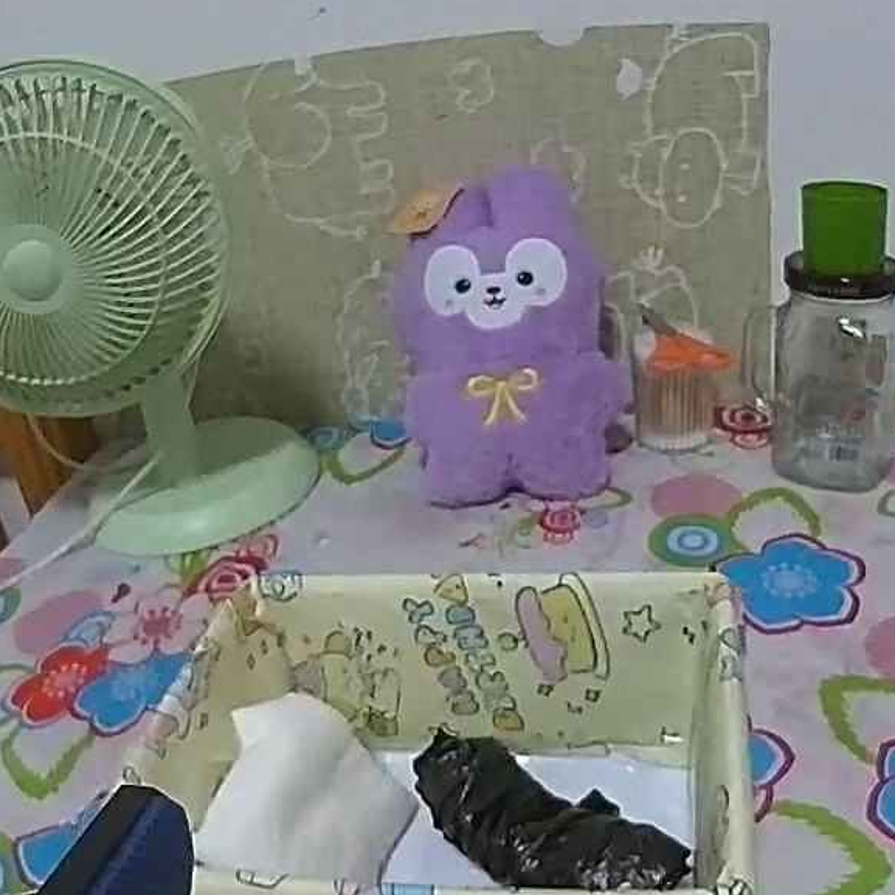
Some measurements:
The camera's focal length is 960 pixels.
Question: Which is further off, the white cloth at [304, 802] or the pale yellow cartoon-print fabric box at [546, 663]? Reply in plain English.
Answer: My answer is the pale yellow cartoon-print fabric box.

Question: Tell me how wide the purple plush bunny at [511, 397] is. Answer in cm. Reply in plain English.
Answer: Looks like 12.4cm.

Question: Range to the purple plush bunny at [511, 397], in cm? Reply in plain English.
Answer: Its depth is about 57.6cm.

